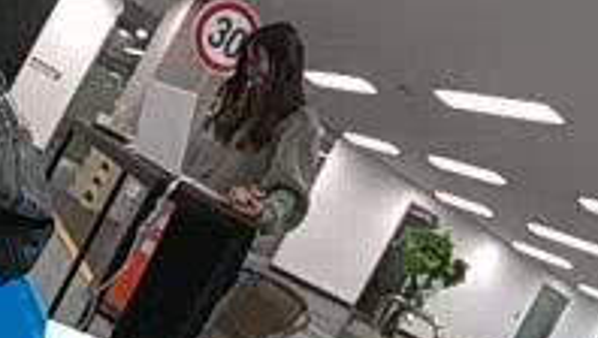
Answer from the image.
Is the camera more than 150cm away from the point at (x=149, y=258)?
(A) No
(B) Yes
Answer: B
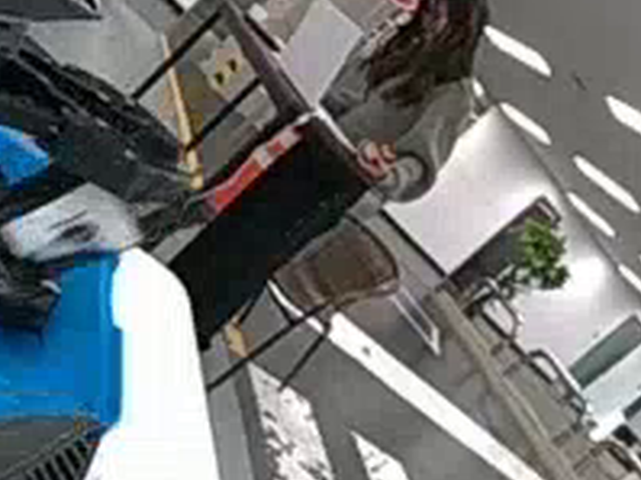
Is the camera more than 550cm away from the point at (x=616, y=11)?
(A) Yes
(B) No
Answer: B
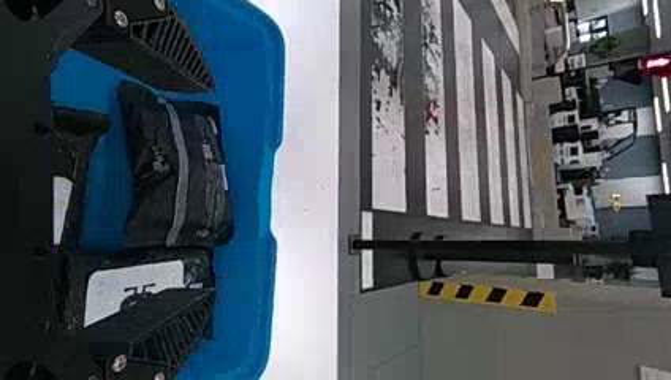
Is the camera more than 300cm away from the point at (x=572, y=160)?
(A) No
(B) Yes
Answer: B
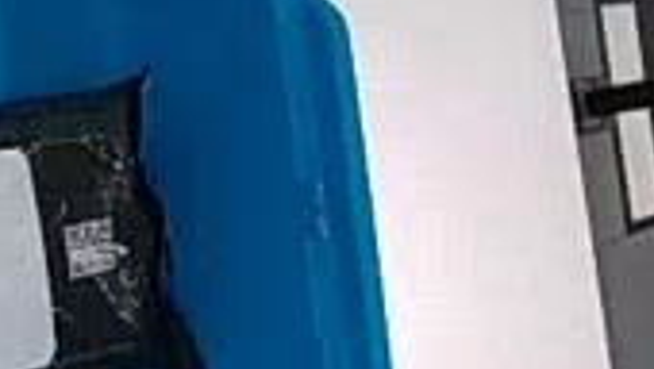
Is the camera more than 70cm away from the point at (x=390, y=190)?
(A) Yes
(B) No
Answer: B
